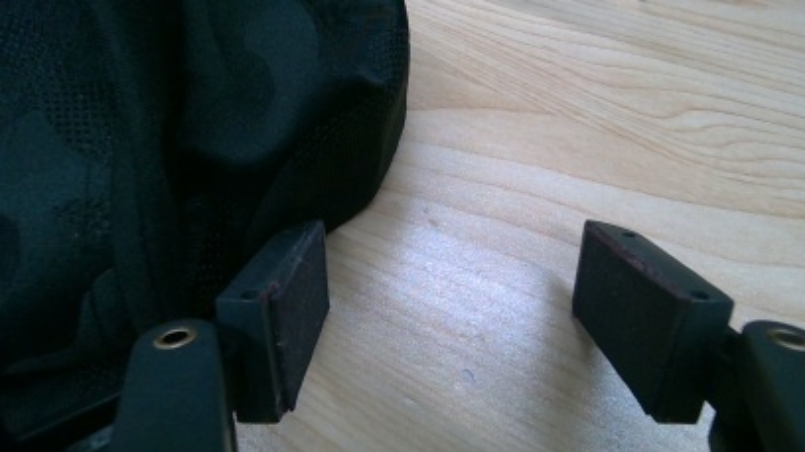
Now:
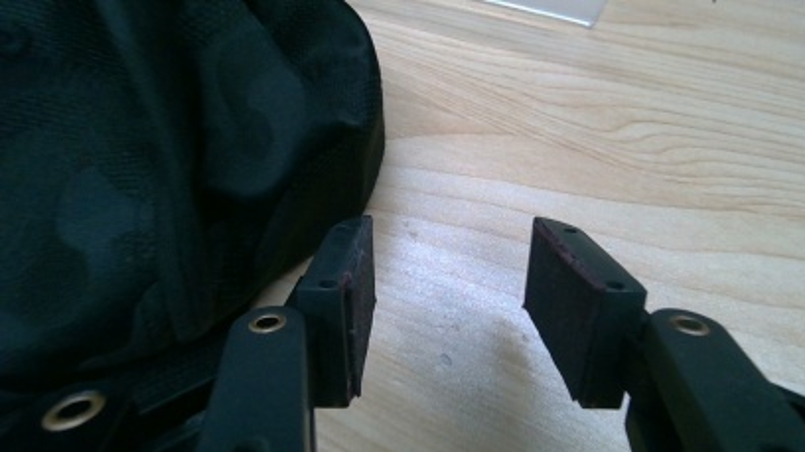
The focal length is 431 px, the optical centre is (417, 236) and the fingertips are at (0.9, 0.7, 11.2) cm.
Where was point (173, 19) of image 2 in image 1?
out of view
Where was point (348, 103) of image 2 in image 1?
[369, 58]
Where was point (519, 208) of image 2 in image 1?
[559, 200]
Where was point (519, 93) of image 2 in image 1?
[561, 68]
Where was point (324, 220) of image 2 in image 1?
[331, 199]
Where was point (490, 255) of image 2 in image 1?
[522, 253]
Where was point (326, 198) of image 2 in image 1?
[336, 173]
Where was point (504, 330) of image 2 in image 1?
[537, 345]
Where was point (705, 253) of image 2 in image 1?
[775, 267]
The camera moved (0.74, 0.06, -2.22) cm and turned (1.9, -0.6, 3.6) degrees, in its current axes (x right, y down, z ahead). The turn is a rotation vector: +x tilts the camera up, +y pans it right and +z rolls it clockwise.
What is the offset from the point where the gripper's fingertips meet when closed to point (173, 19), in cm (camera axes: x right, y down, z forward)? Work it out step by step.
Match in image 1: out of view, so can't triangulate
Estimated depth ≈ 9.9 cm
Right of the camera = (x - centre x) * depth / focal length = (173 - 417) * 9.9 / 431 = -5.6 cm
Down from the camera = (y - centre y) * depth / focal length = (19 - 236) * 9.9 / 431 = -5.0 cm
Offset = (right, down, depth) - fingertips = (-5.6, -5.0, 9.9) - (0.9, 0.7, 11.2) = (-6.5, -5.7, -1.3) cm
If I closed now, would that point be between the fingertips? no
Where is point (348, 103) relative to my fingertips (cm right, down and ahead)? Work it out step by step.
Match in image 1: (369, 58)
Lens distortion: small
Corrected for the turn = (369, 58) rotated by (-1.9, 0.6, -3.6) degrees = (364, 78)
Shift in y = 78 - 103 = -25 px
Pixels from centre = 78 - 236 = -158 px
Depth = (focal length * move down - pixels from centre * move ahead) / shift = (431 * 0.06 - (-158) * (-2.22)) / (-25) = (25.86 - 350.76) / (-25) = -324.9 / (-25) = 13.0 cm
Right of the camera = (x - centre x) * depth / focal length = (348 - 417) * 13.0 / 431 = -2.1 cm
Down from the camera = (y - centre y) * depth / focal length = (103 - 236) * 13.0 / 431 = -4.0 cm
Offset = (right, down, depth) - fingertips = (-2.1, -4.0, 13.0) - (0.9, 0.7, 11.2) = (-3.0, -4.7, 1.8) cm
If I closed now, would that point be between the fingertips? no
